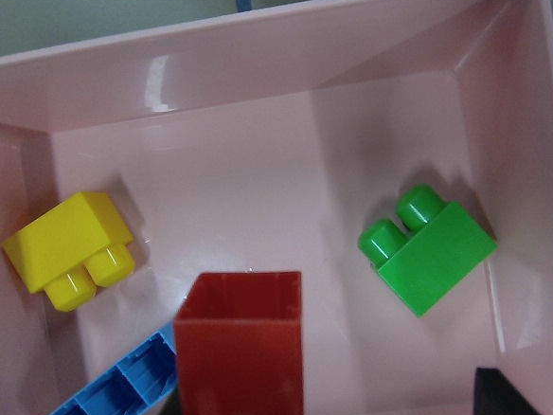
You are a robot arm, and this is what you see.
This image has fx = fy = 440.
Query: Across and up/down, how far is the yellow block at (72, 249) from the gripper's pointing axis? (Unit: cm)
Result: Left by 15.6 centimetres; up by 3.1 centimetres
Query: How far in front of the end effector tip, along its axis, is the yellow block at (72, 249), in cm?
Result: Approximately 11.3 centimetres
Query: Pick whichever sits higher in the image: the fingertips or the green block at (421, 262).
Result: The green block at (421, 262)
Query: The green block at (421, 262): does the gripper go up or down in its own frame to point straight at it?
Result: Up
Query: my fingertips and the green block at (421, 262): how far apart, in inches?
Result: Approximately 4.7 inches
